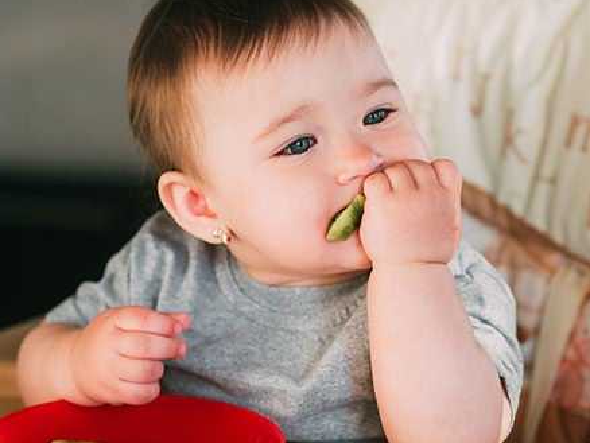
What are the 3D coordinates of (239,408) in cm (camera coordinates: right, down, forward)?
(-4, 13, 90)

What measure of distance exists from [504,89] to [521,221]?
0.40 ft

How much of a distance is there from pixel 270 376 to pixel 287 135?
196 millimetres

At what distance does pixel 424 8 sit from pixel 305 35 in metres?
0.36

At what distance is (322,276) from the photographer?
0.99m

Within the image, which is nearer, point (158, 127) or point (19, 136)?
point (158, 127)

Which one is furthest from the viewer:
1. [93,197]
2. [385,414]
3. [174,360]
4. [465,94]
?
[93,197]

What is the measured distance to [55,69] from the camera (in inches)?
99.2

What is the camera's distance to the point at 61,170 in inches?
101

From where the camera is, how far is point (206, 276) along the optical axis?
1.04m

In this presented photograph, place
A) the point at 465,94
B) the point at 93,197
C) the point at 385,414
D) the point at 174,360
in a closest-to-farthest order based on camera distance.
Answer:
the point at 385,414 → the point at 174,360 → the point at 465,94 → the point at 93,197

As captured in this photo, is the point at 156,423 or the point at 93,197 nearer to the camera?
the point at 156,423

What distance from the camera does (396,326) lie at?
84 centimetres

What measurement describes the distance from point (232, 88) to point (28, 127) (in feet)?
5.65

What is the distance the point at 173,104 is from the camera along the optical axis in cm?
95

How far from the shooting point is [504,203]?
1188 millimetres

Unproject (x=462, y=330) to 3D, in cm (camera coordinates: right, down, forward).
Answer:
(11, 7, 84)

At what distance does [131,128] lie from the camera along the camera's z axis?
1.04m

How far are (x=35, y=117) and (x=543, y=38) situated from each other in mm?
1564

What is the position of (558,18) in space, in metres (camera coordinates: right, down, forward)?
(0.24, -0.18, 1.17)

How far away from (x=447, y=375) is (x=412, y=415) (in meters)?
0.03

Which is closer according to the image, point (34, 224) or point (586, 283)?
point (586, 283)

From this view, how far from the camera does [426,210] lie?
84cm
